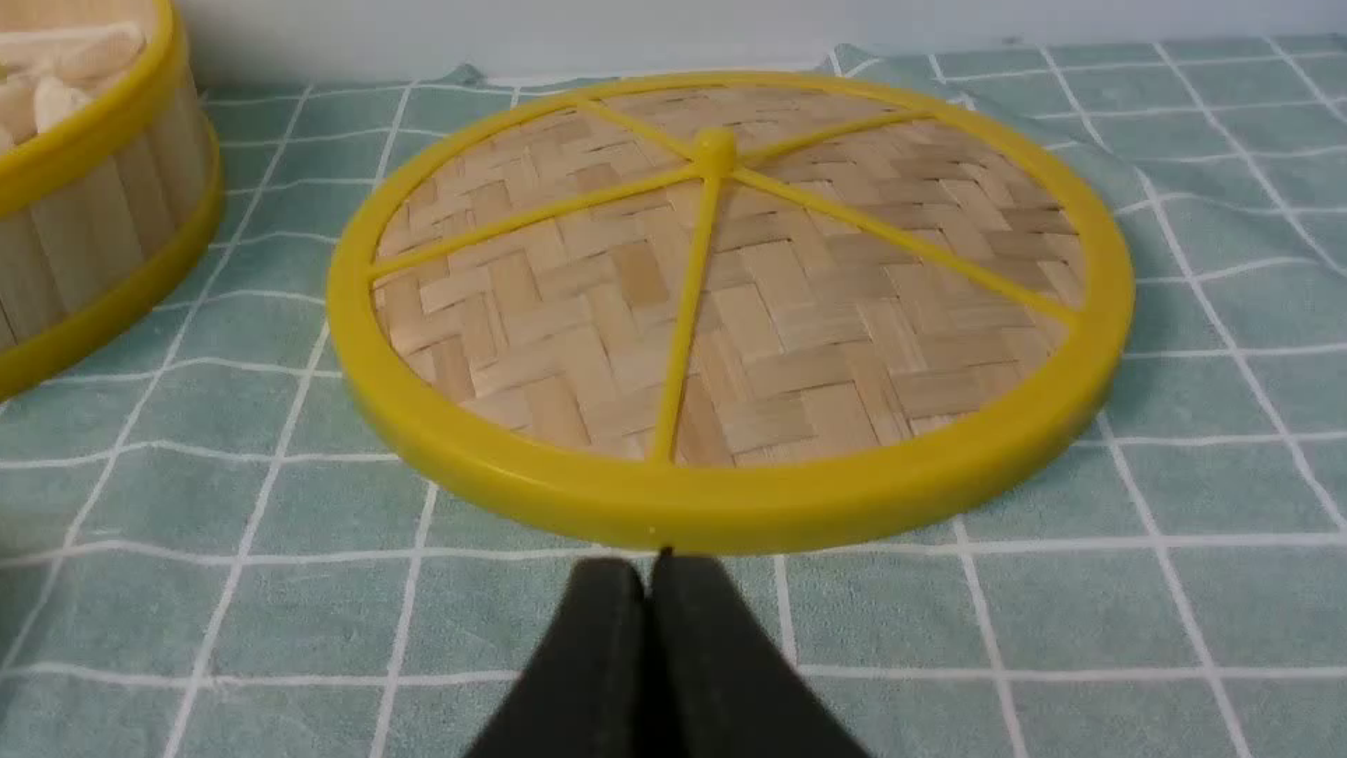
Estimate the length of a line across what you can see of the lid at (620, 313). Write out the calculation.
Actual size: about 22.7 cm
Edge pixels: (329, 313), (1131, 313)
Size in the image = 1131 - 329 = 802 px
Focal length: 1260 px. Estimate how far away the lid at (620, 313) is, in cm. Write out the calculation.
Distance = focal length * actual size / size in the image = 1260 * 22.7 / 802 = 35.7 cm
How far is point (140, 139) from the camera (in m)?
0.390
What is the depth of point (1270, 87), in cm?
48.5
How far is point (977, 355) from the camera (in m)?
0.337
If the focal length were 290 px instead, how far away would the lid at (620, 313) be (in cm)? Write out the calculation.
Distance = focal length * actual size / size in the image = 290 * 22.7 / 802 = 8.2 cm
